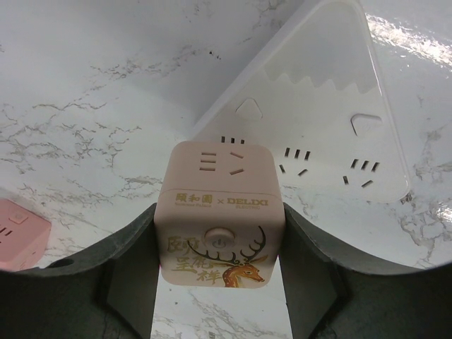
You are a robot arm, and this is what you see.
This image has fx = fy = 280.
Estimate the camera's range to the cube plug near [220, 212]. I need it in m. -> 0.11m
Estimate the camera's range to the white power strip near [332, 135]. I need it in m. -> 0.16m
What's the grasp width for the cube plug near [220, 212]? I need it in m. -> 0.05m
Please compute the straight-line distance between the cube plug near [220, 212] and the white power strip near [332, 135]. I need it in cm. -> 9cm
